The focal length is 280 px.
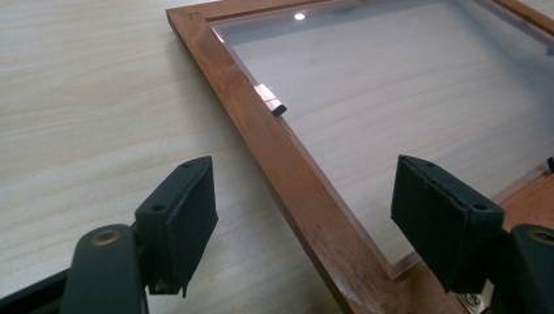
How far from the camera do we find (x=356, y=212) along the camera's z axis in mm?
145

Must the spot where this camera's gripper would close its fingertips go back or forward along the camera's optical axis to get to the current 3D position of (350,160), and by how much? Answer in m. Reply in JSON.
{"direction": "forward", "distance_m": 0.045}

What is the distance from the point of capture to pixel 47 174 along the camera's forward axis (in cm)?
12.4

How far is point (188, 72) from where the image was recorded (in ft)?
0.536

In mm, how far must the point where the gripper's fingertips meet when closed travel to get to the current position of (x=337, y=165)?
48

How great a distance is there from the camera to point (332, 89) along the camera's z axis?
179 mm

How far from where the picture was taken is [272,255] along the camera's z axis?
128 mm

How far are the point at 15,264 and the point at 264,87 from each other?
0.455ft

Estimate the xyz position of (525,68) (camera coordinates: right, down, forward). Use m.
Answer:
(0.205, -0.073, 0.232)

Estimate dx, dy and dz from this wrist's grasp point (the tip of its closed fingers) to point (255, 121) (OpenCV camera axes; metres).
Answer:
(-0.018, -0.022, -0.003)

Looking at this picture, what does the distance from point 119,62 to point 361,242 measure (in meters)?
0.156

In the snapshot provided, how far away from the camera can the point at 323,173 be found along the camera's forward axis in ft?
0.497

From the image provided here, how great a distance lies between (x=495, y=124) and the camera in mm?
195

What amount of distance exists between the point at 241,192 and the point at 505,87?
22.0cm

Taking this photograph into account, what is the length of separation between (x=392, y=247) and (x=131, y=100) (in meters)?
0.154

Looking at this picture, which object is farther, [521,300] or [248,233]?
[248,233]

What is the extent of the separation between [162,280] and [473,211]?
75 millimetres

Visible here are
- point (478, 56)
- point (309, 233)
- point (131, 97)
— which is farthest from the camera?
point (478, 56)

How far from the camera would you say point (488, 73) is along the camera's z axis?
0.219 meters

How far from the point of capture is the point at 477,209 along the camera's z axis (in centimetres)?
6.5

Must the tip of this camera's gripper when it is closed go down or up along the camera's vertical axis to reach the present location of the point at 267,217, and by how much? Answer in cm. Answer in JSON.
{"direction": "down", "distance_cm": 2.1}

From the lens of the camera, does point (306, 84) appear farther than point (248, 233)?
Yes

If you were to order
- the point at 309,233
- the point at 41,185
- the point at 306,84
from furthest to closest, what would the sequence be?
the point at 306,84 → the point at 41,185 → the point at 309,233

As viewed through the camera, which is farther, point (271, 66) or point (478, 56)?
point (478, 56)

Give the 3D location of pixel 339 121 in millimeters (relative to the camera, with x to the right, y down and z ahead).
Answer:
(37, -22, 169)

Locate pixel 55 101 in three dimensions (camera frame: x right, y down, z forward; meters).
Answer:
(-0.110, -0.028, 0.140)

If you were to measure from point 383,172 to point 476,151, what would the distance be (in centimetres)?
7.2
